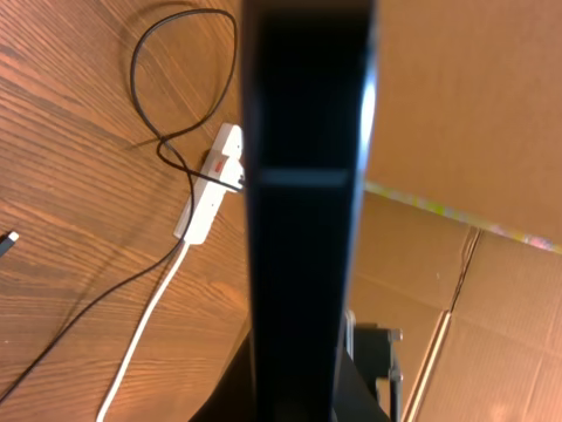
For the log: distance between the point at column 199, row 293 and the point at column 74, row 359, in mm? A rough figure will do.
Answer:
~265 mm
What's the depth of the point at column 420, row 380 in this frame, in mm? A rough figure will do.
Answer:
~839 mm
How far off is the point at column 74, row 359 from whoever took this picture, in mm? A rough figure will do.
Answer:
~506 mm
